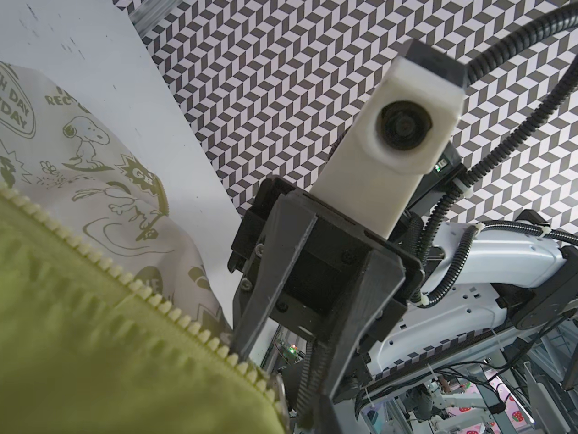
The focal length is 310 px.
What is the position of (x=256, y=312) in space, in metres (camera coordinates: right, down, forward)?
(-0.012, 0.034, 0.113)

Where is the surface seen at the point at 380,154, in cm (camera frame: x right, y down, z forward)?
(3.7, -2.3, 12.7)

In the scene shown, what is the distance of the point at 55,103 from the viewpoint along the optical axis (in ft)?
0.907

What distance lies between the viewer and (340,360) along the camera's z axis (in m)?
0.109

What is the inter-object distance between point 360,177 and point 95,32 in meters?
0.575

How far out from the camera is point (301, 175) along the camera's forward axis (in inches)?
28.95

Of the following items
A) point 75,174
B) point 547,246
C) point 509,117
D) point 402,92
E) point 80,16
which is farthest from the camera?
point 509,117

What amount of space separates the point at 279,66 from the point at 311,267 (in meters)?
0.652

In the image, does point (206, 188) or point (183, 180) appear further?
point (206, 188)

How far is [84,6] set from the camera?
531mm

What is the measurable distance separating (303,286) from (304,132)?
1.988 ft

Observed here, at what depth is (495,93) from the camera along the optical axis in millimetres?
660

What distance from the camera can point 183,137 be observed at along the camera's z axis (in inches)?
24.92

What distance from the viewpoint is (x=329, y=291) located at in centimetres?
15.4

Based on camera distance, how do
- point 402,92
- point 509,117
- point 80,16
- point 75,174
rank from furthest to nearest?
point 509,117 → point 80,16 → point 75,174 → point 402,92

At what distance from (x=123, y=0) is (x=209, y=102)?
0.810 feet

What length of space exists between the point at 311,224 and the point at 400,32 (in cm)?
67.7

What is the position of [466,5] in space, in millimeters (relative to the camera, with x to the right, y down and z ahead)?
(353, -393, 646)

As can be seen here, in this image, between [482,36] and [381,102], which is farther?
[482,36]

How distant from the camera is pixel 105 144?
316 mm

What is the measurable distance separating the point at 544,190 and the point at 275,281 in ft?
2.534

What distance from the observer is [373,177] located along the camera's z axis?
0.148 m
